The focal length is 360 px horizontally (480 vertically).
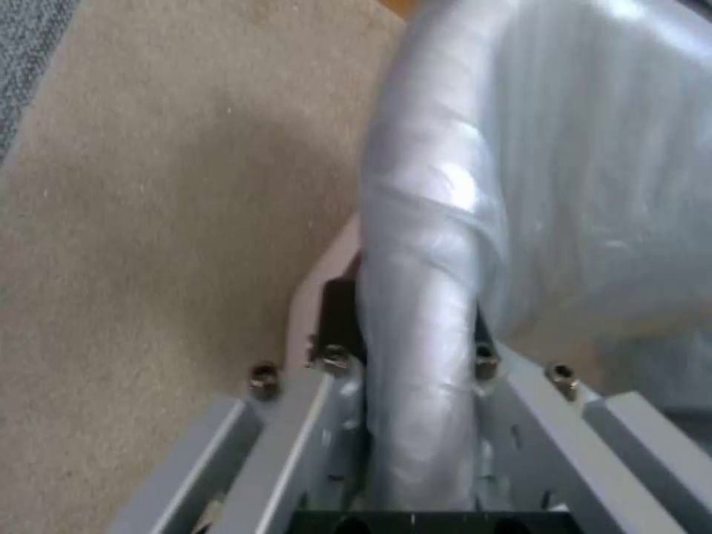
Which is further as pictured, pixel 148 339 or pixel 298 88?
pixel 298 88

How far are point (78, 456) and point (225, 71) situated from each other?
10.54 inches

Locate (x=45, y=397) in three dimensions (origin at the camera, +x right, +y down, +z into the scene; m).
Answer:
(-0.223, 0.070, 0.257)

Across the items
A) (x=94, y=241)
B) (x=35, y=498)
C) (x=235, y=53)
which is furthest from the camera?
(x=235, y=53)

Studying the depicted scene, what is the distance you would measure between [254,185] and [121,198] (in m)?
0.107

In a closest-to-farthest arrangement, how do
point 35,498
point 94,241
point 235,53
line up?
point 35,498, point 94,241, point 235,53

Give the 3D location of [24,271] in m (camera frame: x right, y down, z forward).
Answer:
(-0.243, 0.002, 0.263)

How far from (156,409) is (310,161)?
0.211 meters

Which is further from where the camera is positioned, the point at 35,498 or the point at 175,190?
the point at 175,190

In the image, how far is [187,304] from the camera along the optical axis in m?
0.300

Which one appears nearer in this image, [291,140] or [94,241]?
[94,241]

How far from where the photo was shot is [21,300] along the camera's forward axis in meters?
0.260

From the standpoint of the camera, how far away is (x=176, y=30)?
333 mm

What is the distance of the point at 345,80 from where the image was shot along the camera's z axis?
387mm

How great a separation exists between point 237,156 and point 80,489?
0.748 ft

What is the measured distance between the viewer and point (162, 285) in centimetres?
29.6

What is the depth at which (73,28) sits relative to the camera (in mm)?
303

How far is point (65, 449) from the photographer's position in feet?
0.841

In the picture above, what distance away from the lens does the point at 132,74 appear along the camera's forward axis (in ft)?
1.031

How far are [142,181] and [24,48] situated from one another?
11.7 cm

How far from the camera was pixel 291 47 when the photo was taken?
37.1 centimetres

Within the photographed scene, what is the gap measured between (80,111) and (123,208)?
0.070m

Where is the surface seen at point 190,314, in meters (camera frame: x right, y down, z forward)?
(-0.137, 0.029, 0.300)
